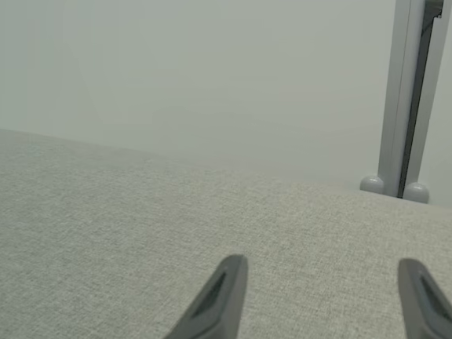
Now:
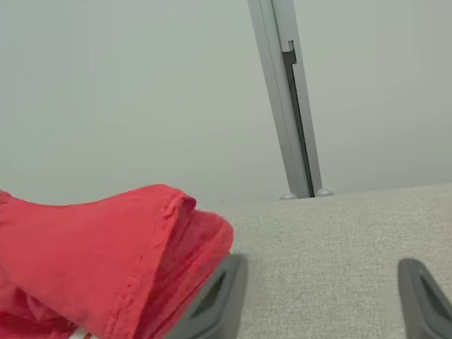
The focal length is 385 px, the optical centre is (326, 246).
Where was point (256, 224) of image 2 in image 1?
[336, 225]
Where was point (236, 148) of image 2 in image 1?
[331, 106]
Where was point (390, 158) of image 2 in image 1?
out of view
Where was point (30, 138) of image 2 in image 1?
[112, 33]
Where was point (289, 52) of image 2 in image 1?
[436, 0]
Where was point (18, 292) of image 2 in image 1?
moved
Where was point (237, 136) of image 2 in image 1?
[337, 92]
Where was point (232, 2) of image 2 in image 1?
out of view
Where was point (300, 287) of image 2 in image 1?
out of view
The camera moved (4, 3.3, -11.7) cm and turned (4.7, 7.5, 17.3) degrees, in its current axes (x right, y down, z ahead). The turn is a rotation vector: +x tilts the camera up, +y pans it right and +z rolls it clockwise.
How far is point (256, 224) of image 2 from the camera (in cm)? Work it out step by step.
In image 1: (336, 225)
Lens distortion: small
With the camera's turn undone = (336, 225) rotated by (-4.7, -7.5, -17.3) degrees = (284, 262)
Disparity in y = 262 − 224 = 38 px
Pixels from centre = 262 − 246 = 16 px
Depth = (focal length × move down − pixels from centre × move ahead) ÷ disparity = (385 × 3.3 − 16 × (-11.7)) ÷ 38 = (1270.5 − (-187.2)) ÷ 38 = 1457.7 ÷ 38 = 38.4 cm
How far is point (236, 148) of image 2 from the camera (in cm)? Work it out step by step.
In image 1: (331, 106)
Lens distortion: small
With the camera's turn undone = (331, 106) rotated by (-4.7, -7.5, -17.3) degrees = (245, 151)
Disparity in x = 245 − 236 = 9 px, too small to triangulate
Depth ≈ 69.3 cm
